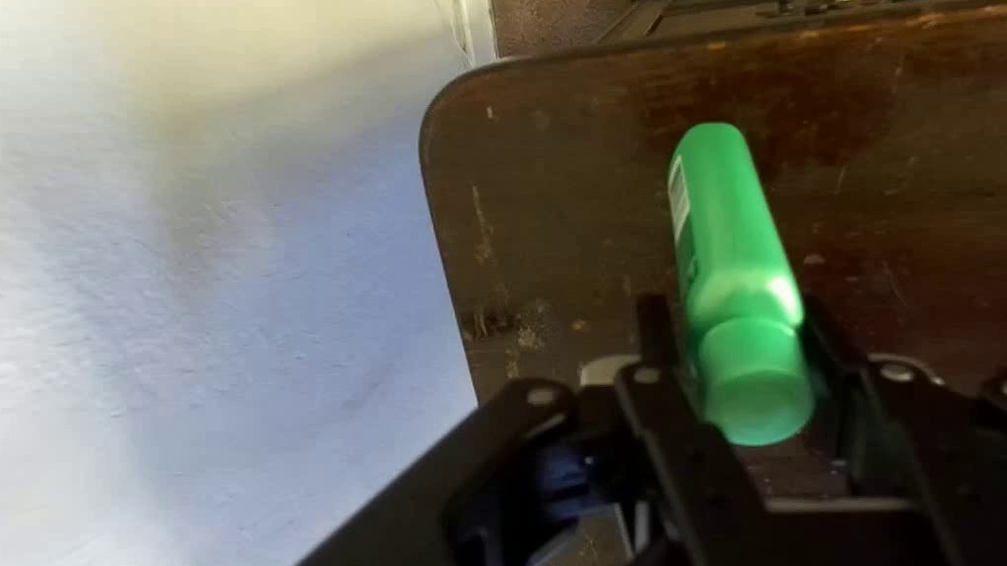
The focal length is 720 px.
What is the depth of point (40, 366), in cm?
35.6
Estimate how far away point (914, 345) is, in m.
0.24
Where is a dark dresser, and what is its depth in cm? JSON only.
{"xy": [1002, 143], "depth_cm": 20.5}
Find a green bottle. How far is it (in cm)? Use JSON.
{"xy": [732, 232], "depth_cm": 16.6}
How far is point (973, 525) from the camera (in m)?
0.08
